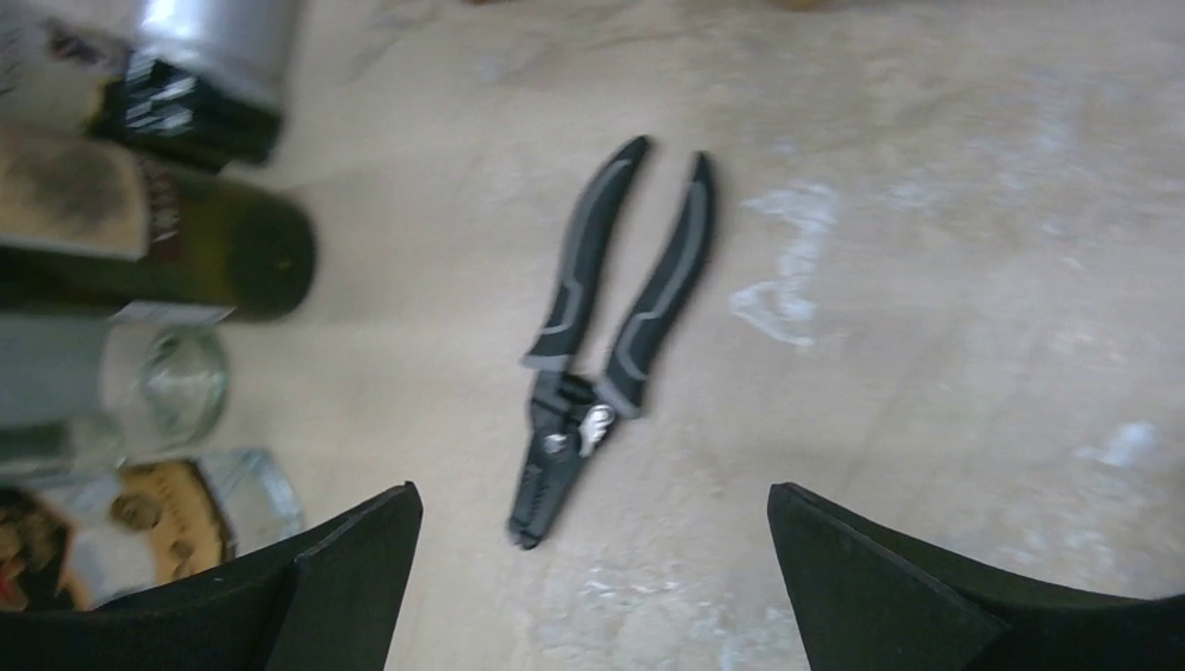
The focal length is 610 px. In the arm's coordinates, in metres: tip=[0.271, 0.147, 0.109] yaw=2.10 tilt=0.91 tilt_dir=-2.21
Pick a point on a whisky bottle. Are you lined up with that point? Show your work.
Whisky bottle: at (141, 238)
Where the gripper would land if lowered straight down: (707, 454)
Offset right in the picture ≈ -0.202 m
Offset up in the picture ≈ 0.086 m
Picture right, in the arm's axes = (cos(yaw), sin(yaw)) = (cos(2.10), sin(2.10)) = (-0.505, 0.863)
Picture up, in the arm's axes = (-sin(yaw), cos(yaw)) = (-0.863, -0.505)
Move = offset right · picture right + offset up · picture up = -0.202 · (-0.505, 0.863) + 0.086 · (-0.863, -0.505) = (0.028, -0.218) m
Target = tip + move = (0.271, 0.147) + (0.028, -0.218) = (0.299, -0.071) m
Length of the move = √(0.028² + (-0.218)²) = 0.220 m
Lined up (within 0.02 m)? 0.220 ≥ 0.02, so no
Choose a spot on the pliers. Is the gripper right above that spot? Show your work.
Pliers: at (577, 406)
Where the gripper would land if lowered straight down: (707, 454)
Offset right in the picture ≈ -0.052 m
Offset up in the picture ≈ 0.019 m
Picture right, in the arm's axes = (cos(yaw), sin(yaw)) = (cos(2.10), sin(2.10)) = (-0.505, 0.863)
Picture up, in the arm's axes = (-sin(yaw), cos(yaw)) = (-0.863, -0.505)
Move = offset right · picture right + offset up · picture up = -0.052 · (-0.505, 0.863) + 0.019 · (-0.863, -0.505) = (0.010, -0.054) m
Target = tip + move = (0.271, 0.147) + (0.010, -0.054) = (0.281, 0.093) m
Length of the move = √(0.010² + (-0.054)²) = 0.055 m
Lined up (within 0.02 m)? 0.055 ≥ 0.02, so no
